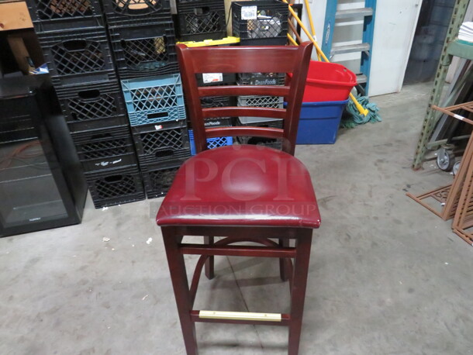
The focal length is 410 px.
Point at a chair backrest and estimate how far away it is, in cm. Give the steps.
Location: (245, 65)
Opposite edges: (184, 88), (302, 90)
Size in the image = sqrt((302 - 184)**2 + (90 - 88)**2) = 118 px
Actual size ~ 39.8 cm
Distance from the camera = focal length * actual size / size in the image = 410 * 39.8 / 118 = 138.3 cm
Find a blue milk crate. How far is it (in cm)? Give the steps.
Location: (154, 99)
Opposite edges: (125, 101), (183, 98)
Size in the image = sqrt((183 - 125)**2 + (101 - 98)**2) = 58 px
Actual size ~ 28.3 cm
Distance from the camera = focal length * actual size / size in the image = 410 * 28.3 / 58 = 200.1 cm
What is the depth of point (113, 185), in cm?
211.6
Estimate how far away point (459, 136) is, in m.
2.416
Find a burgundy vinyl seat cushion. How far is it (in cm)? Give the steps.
Location: (241, 190)
Opposite edges: (167, 194), (312, 188)
Size in the image = sqrt((312 - 167)**2 + (194 - 188)**2) = 145 px
Actual size ~ 44.9 cm
Distance from the camera = focal length * actual size / size in the image = 410 * 44.9 / 145 = 127.0 cm
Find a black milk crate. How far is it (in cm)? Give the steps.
Location: (77, 56)
Opposite edges: (43, 49), (112, 63)
Size in the image = sqrt((112 - 43)**2 + (63 - 49)**2) = 70 px
Actual size ~ 31.6 cm
Distance from the camera = focal length * actual size / size in the image = 410 * 31.6 / 70 = 185.1 cm
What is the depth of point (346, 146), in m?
2.606
